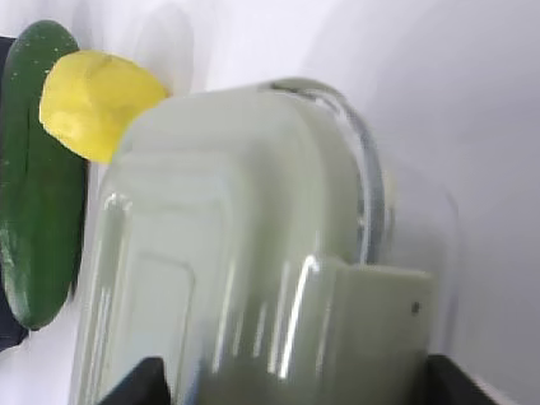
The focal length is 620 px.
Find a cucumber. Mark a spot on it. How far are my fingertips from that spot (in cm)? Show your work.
Where the fingertips would meet: pixel (292, 400), depth ~ 12.1 cm
Cucumber: pixel (42, 177), depth ~ 34.4 cm
Forward = object depth - fingertip depth = 34.4 - 12.1 = 22.3 cm
Right of the fingertips ~ -13.8 cm
Down from the fingertips ~ -7.5 cm
Distance = sqrt(forward**2 + right**2 + down**2) = sqrt(22.3**2 + (-13.8)**2 + (-7.5)**2) = 27.3 cm
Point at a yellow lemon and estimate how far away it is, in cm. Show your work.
Location: (96, 91)
Edge pixels: (58, 139), (128, 60)
Size in the image = sqrt((128 - 58)**2 + (139 - 60)**2) = 106 px
Actual size ~ 4.7 cm
Distance from the camera = focal length * actual size / size in the image = 620 * 4.7 / 106 = 27.5 cm
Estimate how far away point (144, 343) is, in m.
0.14
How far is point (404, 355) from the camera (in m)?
0.11
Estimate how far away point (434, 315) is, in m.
0.16
